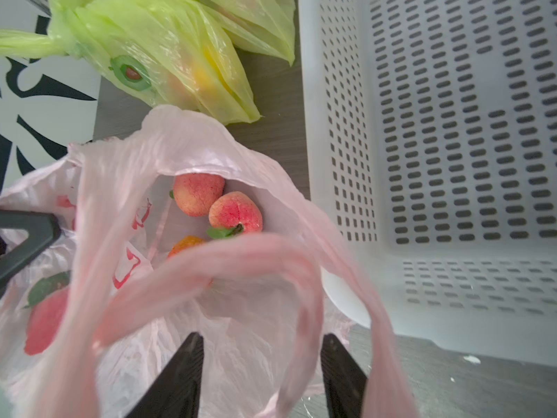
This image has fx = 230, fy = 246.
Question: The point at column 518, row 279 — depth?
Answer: 0.174 meters

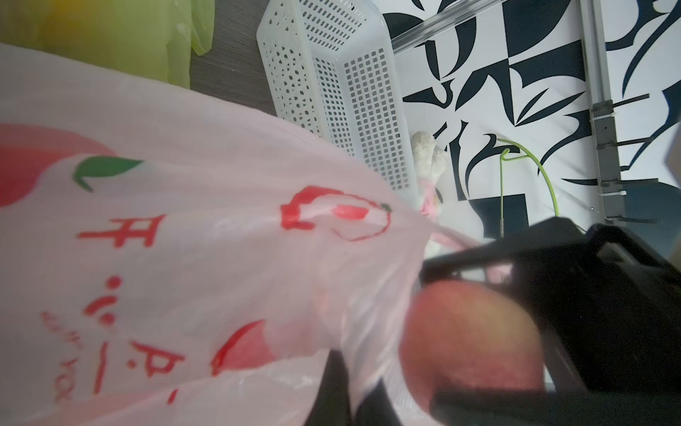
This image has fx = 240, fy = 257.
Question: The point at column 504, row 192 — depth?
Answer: 0.647 meters

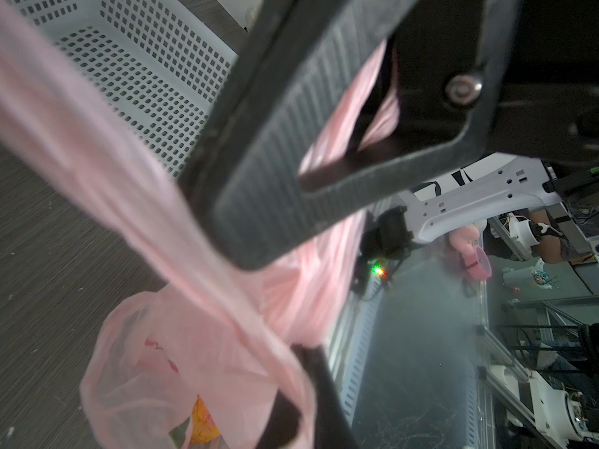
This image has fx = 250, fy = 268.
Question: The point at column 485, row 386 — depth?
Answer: 0.668 meters

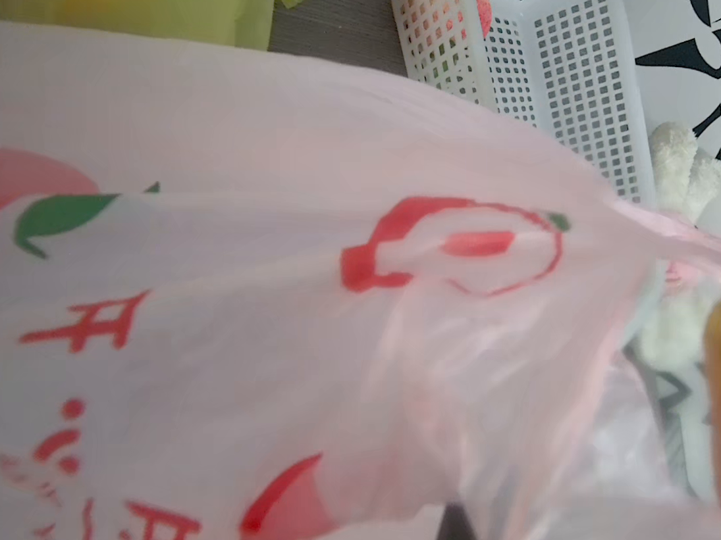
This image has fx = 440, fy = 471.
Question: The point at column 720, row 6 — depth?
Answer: 0.533 meters

